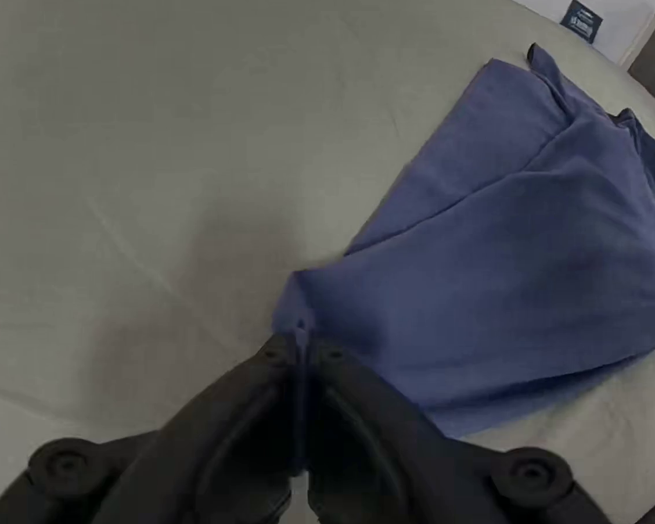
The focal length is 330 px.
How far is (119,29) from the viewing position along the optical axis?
0.648ft

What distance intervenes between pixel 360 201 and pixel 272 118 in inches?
3.04

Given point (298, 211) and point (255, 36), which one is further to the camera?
point (255, 36)

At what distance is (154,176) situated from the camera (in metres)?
0.155

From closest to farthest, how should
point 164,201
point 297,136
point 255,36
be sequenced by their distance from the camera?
1. point 164,201
2. point 297,136
3. point 255,36

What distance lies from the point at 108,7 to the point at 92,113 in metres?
0.183

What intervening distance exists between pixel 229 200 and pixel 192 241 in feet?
0.097

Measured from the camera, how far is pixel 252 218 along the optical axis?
6.32 inches

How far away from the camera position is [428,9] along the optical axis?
1.221 feet

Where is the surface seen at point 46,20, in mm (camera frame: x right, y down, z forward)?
(-289, -231, 185)

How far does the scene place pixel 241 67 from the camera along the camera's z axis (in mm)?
206

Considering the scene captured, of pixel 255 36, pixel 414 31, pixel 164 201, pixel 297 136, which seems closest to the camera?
pixel 164 201

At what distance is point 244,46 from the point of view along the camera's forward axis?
219 millimetres

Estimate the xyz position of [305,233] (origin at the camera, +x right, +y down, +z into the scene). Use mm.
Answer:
(-11, -14, 165)

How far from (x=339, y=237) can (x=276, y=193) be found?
41 mm

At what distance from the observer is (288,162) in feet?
0.588

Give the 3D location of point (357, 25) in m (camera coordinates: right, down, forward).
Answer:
(0.035, -0.241, 0.280)

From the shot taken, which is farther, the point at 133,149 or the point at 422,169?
the point at 422,169

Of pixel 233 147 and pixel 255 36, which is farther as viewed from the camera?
pixel 255 36

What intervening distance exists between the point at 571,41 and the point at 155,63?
1052mm

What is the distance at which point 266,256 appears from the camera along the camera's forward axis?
155 millimetres

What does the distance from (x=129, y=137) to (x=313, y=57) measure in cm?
16.0

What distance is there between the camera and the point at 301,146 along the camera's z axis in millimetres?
186
